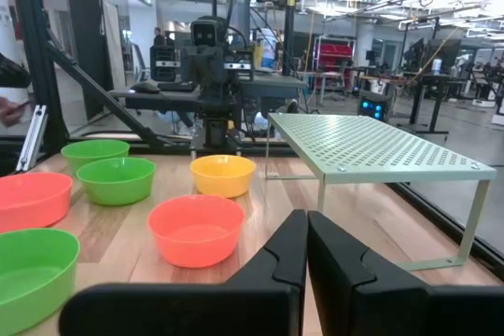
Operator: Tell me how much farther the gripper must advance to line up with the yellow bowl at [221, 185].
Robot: About 14.9 inches.
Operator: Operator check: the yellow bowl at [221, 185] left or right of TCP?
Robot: Left.
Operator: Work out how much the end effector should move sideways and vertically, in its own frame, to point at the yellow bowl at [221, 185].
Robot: Left by 4.2 inches and down by 5.8 inches.
